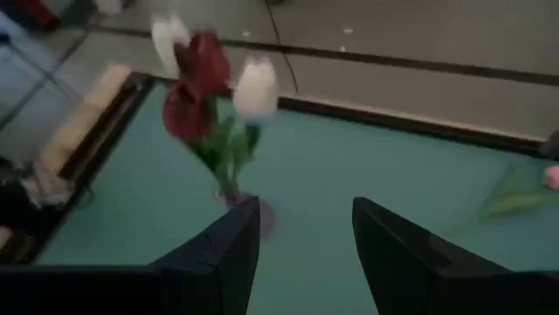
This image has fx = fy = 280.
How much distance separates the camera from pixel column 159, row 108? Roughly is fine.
about 0.6 m
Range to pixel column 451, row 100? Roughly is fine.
about 1.5 m
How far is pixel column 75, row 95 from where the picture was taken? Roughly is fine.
about 2.0 m
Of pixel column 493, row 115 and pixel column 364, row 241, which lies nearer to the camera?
pixel column 364, row 241
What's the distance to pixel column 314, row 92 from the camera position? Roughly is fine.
about 1.6 m
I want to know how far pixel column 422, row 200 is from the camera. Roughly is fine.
about 0.4 m
